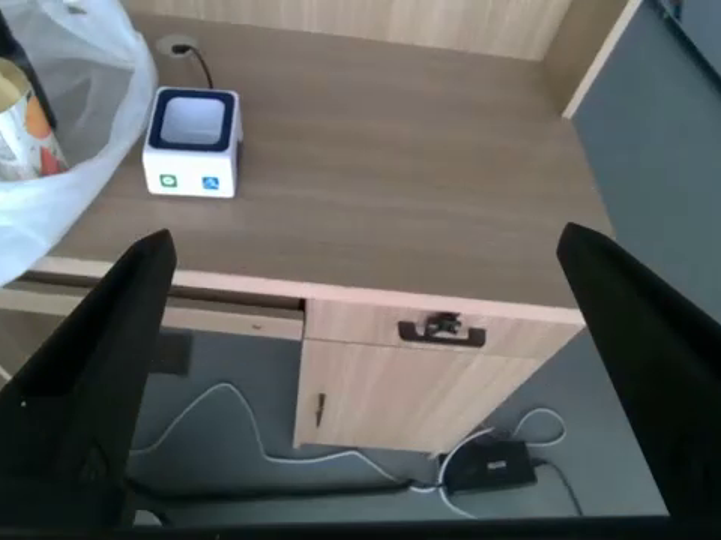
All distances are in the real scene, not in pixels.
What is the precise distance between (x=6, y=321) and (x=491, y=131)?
82.2cm

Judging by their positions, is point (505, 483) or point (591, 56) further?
point (505, 483)

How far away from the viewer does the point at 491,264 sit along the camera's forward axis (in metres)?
0.548

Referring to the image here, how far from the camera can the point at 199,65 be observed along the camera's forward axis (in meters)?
0.660

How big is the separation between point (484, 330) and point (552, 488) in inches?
30.51

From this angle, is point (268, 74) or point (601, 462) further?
point (601, 462)

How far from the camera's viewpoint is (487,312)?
1.731 feet

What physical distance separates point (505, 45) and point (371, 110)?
0.270m

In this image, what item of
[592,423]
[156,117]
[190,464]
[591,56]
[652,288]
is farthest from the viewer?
[592,423]

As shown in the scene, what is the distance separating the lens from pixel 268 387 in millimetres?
1074

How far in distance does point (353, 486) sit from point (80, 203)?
800mm

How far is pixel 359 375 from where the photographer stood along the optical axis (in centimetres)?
72.0

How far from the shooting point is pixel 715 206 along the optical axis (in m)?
1.785

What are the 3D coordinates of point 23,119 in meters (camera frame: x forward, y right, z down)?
(0.419, -0.307, -0.137)

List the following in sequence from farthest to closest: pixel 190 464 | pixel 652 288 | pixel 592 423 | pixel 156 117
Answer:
pixel 592 423 → pixel 190 464 → pixel 156 117 → pixel 652 288

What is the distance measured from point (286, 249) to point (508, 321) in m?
0.257

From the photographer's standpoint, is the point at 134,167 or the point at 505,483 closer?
the point at 134,167

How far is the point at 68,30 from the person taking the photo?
55.2cm

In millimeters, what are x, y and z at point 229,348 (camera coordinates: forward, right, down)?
(1105, -304, 180)

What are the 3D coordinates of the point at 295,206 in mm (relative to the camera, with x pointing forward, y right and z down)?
(551, -76, -73)

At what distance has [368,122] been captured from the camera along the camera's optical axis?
64.5 centimetres

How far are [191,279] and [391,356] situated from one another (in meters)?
0.291

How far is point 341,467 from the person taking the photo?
3.367ft
